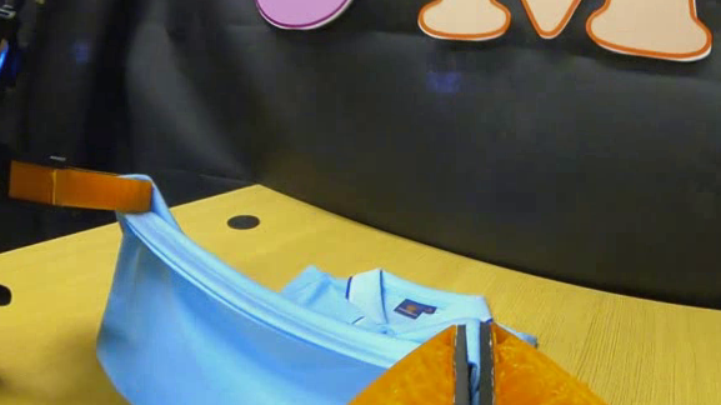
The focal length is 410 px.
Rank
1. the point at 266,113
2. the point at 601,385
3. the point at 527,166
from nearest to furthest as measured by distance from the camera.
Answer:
the point at 601,385 → the point at 527,166 → the point at 266,113

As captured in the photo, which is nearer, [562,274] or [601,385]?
[601,385]

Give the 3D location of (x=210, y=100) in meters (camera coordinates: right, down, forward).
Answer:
(-0.322, -0.219, 0.764)

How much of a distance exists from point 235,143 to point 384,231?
1.207ft

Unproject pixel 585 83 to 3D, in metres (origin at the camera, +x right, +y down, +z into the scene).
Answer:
(0.248, -0.151, 0.377)

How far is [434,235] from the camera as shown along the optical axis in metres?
0.58

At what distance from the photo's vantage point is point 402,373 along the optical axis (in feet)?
0.37

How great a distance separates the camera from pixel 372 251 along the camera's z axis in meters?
0.60

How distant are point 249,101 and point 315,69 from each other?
0.596 ft

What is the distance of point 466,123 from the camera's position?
1.584 feet

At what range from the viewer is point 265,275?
1.702 feet

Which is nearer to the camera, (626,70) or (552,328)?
(626,70)

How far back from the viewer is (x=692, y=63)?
29.3 cm

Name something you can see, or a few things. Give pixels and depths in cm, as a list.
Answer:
- table (677, 391): 25.2 cm

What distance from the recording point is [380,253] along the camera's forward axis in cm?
59.1

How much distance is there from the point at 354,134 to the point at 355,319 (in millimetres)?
308

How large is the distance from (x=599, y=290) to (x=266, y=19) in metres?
0.70

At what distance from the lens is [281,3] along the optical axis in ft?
1.87
